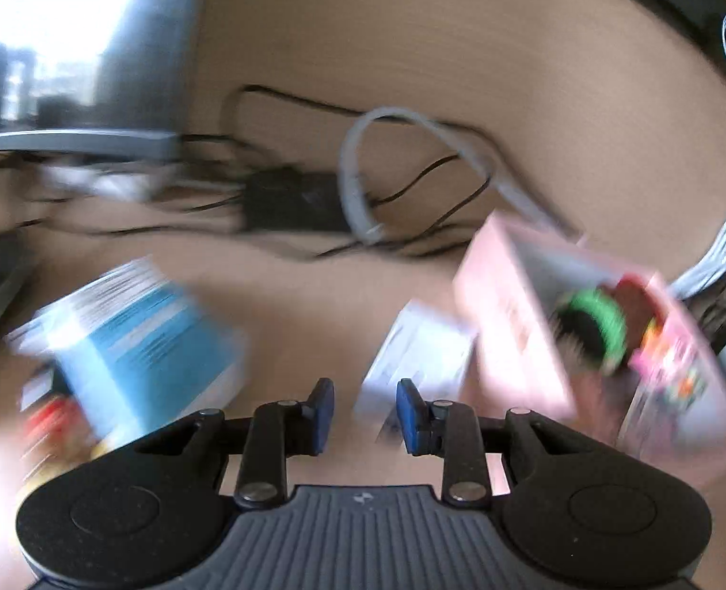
Give the depth of pixel (171, 240) relative to the camera. A rough figure will do. Tell me briefly. -> Around 224 mm.
distance camera pixel (569, 80)
A rough figure will do. Answer in a sentence. -> I'd say 227 mm.
What's the camera depth reading for pixel (608, 298)? A rough figure will do. Answer in a sentence. -> It's about 209 mm away.
What distance separates pixel (171, 240) from pixel (110, 260)? A rough figure will do. Tell me briefly. -> Looks like 47 mm.
Looking at this photo, what's the depth of pixel (162, 80)? A rough figure will do. Tell me briefly. -> 156 mm from the camera.
Checking: how far is pixel (279, 555) from my camera right now? A rough figure will do. Tell me briefly. -> 39 mm.
Is pixel (110, 260) or is pixel (377, 143) the farther one from the camera? Answer in a sentence. -> The more distant is pixel (377, 143).
